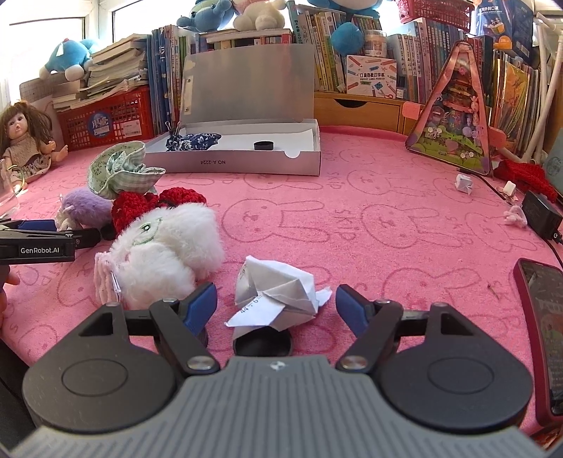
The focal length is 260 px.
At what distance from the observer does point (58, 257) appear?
0.151 metres

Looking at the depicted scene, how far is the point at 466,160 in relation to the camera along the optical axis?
39.2 centimetres

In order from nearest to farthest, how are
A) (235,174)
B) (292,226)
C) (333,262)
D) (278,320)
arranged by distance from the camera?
(278,320)
(333,262)
(292,226)
(235,174)

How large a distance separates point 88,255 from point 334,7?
705 millimetres

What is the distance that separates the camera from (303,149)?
43.1cm

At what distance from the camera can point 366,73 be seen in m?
0.496

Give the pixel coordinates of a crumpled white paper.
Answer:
(277,288)

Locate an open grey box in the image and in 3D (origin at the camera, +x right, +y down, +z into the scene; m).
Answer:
(243, 162), at (-0.047, -0.083, 0.345)

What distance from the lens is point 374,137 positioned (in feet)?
1.759

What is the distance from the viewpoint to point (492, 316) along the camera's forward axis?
140 mm

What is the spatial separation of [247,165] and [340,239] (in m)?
0.178

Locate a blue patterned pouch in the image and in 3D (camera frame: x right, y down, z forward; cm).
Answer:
(193, 140), at (-13.4, -13.2, 38.6)

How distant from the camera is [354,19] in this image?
0.470 metres

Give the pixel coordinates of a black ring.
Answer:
(264, 145)

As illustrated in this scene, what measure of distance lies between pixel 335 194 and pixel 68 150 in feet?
2.810

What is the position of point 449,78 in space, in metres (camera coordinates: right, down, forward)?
(0.305, -0.258, 0.339)

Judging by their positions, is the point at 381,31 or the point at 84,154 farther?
the point at 84,154

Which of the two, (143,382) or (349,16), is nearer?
(143,382)

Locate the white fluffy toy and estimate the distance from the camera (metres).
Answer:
[165, 250], 0.161 metres

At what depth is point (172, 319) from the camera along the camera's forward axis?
0.077 m

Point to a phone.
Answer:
(543, 327)

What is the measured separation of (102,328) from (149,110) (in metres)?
0.656

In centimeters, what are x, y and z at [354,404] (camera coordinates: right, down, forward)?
(1.5, 3.6, 4.2)
